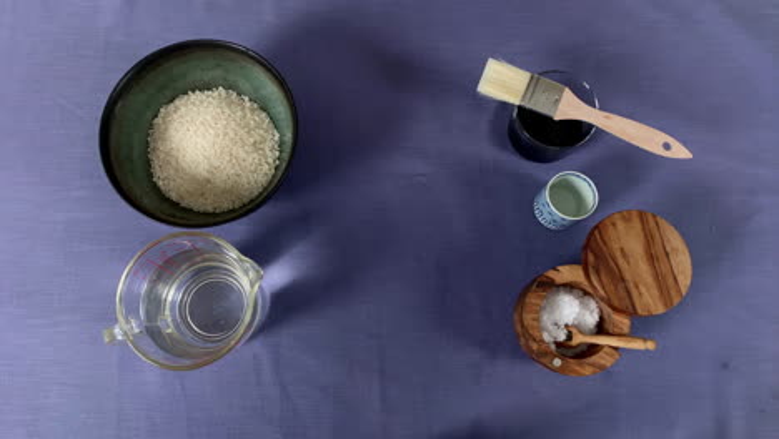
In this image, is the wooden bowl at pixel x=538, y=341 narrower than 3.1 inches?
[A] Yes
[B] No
B
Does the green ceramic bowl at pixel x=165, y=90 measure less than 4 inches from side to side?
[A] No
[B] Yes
A
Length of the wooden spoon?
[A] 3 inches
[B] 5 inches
A
